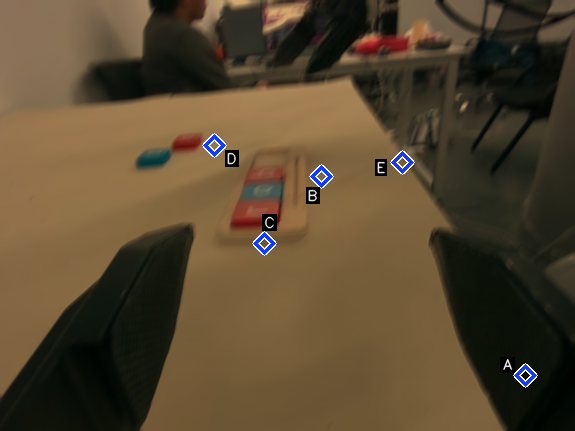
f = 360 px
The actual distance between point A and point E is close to 0.284 meters.
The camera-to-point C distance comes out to 0.223 meters.
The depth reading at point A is 0.063 meters.
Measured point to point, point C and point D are 0.244 meters apart.
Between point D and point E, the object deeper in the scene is point D.
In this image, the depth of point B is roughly 0.312 meters.
